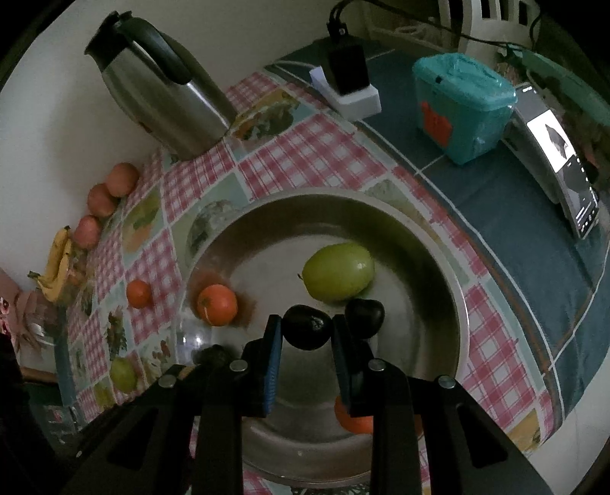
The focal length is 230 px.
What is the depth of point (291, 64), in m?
0.309
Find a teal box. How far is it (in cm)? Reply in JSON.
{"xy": [464, 102], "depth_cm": 10.7}
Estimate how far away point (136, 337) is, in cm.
24.5
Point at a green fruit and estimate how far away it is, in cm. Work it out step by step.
Pixel: (339, 270)
Opposite edges: (305, 285), (372, 258)
Apparent size = √((372 − 305)² + (285 − 258)²) = 72 px
Actual size ≈ 4.9 cm
Depth = focal length × actual size / apparent size = 230 × 4.9 / 72 = 15.7 cm
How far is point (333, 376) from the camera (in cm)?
16.2
